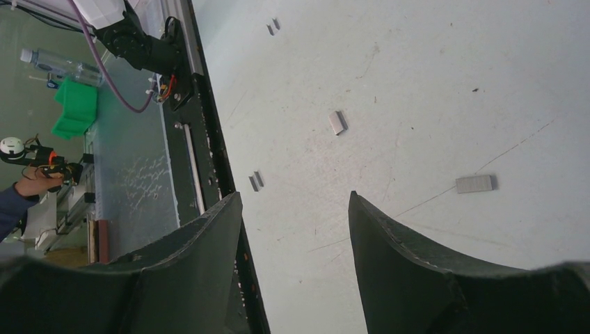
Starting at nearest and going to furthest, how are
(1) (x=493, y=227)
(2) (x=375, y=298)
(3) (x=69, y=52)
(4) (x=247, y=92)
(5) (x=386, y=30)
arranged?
(2) (x=375, y=298) < (1) (x=493, y=227) < (5) (x=386, y=30) < (4) (x=247, y=92) < (3) (x=69, y=52)

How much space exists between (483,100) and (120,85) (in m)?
0.83

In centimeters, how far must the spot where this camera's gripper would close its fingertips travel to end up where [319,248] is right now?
21.4

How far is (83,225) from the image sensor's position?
34.13 inches

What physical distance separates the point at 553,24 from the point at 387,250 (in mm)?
266

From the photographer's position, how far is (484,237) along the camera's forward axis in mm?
247

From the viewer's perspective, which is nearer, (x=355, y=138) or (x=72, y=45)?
(x=355, y=138)

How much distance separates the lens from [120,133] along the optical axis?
747mm

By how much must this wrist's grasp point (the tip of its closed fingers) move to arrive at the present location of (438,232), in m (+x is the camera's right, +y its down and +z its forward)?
(0.129, 0.042, 0.120)

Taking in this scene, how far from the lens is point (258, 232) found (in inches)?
16.21

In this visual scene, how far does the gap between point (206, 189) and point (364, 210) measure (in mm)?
417

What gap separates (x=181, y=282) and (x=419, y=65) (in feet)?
0.98

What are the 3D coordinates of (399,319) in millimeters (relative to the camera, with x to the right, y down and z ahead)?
(27, 40, 78)

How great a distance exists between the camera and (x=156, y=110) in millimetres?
638

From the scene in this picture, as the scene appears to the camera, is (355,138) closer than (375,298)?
No

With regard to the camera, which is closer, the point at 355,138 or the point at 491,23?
the point at 491,23

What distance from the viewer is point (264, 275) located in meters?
0.40

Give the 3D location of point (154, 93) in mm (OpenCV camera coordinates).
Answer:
(-307, -158, 642)

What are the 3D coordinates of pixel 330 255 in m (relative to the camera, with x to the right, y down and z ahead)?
(0.037, 0.100, 0.337)

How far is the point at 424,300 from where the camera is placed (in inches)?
2.48

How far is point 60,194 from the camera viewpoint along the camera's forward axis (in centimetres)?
97.0

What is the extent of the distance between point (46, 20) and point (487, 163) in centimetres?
96.7

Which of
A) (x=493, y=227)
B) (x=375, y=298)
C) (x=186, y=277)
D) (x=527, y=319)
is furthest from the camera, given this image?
(x=493, y=227)

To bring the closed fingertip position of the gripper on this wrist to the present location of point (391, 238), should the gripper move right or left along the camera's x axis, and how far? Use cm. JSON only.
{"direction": "right", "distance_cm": 3.0}

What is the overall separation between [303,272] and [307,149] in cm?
14.8

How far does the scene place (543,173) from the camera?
227 millimetres

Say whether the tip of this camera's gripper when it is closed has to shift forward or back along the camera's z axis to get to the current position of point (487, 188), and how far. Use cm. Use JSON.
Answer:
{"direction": "forward", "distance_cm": 9.8}
